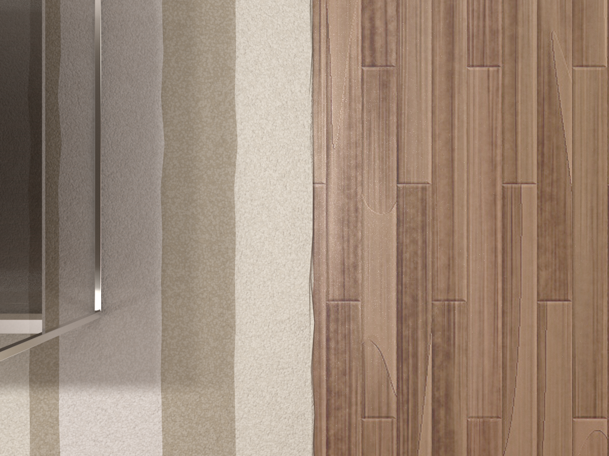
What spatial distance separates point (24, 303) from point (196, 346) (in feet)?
1.34

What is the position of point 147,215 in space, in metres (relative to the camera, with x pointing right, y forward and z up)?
(-0.38, 1.28, 0.03)

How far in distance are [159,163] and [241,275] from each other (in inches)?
13.2

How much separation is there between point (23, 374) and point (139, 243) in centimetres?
42

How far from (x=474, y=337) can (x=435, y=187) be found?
0.38m

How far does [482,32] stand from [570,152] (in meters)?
0.36

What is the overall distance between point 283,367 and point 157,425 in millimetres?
336

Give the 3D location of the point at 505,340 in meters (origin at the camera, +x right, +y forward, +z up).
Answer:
(0.49, 1.29, -0.27)

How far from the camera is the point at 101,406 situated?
1.28 metres

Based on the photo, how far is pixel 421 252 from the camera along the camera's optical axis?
1.29 m

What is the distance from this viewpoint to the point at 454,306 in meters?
1.29

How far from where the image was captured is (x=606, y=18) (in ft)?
4.22

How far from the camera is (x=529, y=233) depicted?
1.29 m

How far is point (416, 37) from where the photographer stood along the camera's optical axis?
4.22 ft

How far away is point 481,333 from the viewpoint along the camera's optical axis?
1287 mm

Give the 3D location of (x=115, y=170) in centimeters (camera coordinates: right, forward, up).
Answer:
(-46, 128, 14)

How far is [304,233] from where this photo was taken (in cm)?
128

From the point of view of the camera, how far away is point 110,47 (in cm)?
128
